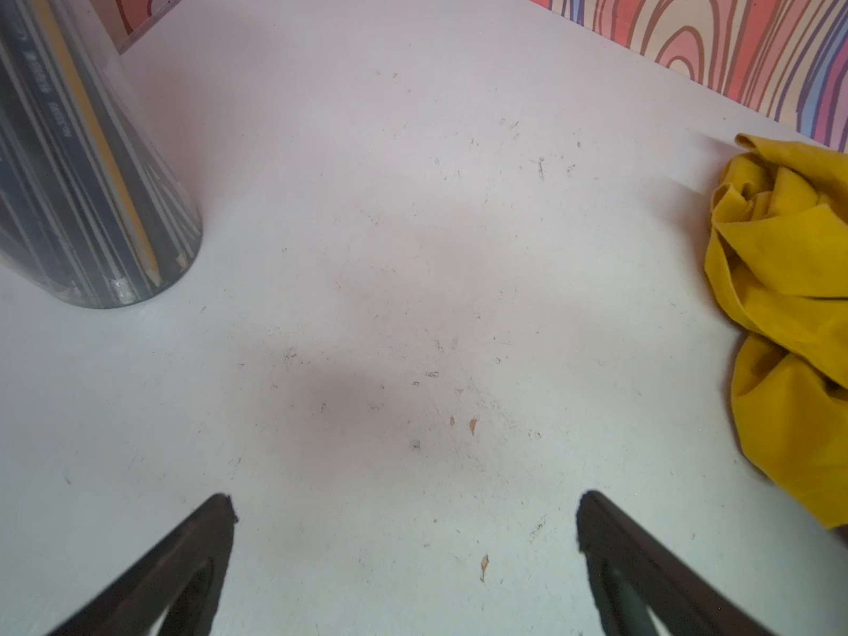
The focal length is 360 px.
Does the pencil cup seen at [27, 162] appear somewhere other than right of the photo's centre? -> yes
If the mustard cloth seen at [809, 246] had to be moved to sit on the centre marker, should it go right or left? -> left
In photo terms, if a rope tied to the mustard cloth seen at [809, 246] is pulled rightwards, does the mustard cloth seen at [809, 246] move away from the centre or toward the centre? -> away from the centre
